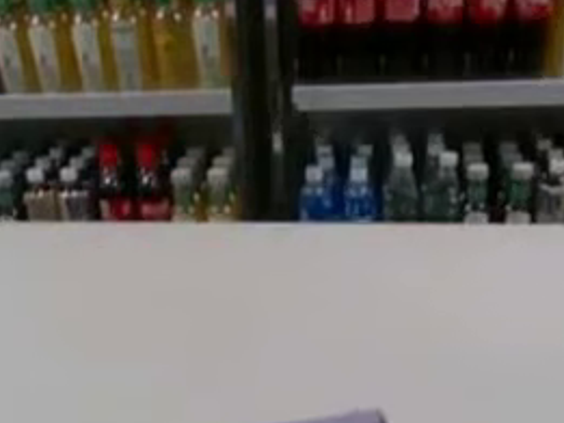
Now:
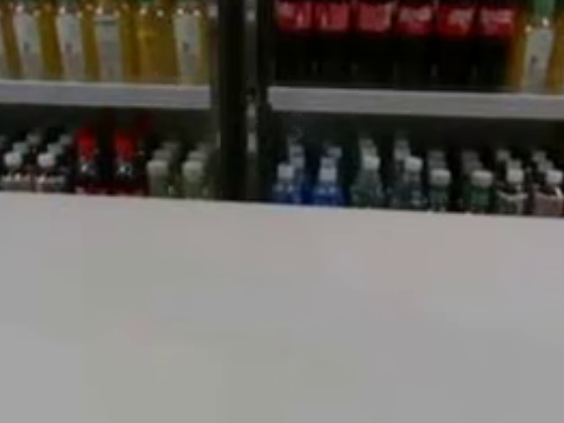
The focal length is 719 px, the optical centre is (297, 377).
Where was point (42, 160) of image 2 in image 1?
[64, 175]
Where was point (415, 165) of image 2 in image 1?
[451, 159]
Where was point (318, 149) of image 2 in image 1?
[348, 149]
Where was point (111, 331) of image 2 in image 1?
[112, 383]
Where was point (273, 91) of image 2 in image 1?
[297, 91]
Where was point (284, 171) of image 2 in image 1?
[312, 173]
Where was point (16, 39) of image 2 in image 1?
[32, 53]
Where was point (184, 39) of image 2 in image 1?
[203, 42]
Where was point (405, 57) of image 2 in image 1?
[435, 46]
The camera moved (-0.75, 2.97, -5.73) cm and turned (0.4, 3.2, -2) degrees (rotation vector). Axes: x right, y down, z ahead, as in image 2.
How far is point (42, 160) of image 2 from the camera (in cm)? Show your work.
Match in image 1: (64, 175)
Lens distortion: small
With the camera's turn undone = (64, 175) rotated by (-0.4, -3.2, 2) degrees = (27, 168)
Shift in x = 27 − 42 = -15 px
Pixels from centre = 27 − 297 = -270 px
Depth = (focal length × move right − pixels from centre × move ahead) ÷ shift = (719 × (-0.75) − (-270) × (-5.73)) ÷ (-15) = (-539.25 − 1547.1) ÷ (-15) = -2086.35 ÷ (-15) = 139.1 cm
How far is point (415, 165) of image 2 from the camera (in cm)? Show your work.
Match in image 1: (451, 159)
Lens distortion: small
With the camera's turn undone = (451, 159) rotated by (-0.4, -3.2, 2) degrees = (416, 171)
Shift in y = 171 − 165 = 6 px, too small to triangulate
Depth ≈ 138.7 cm
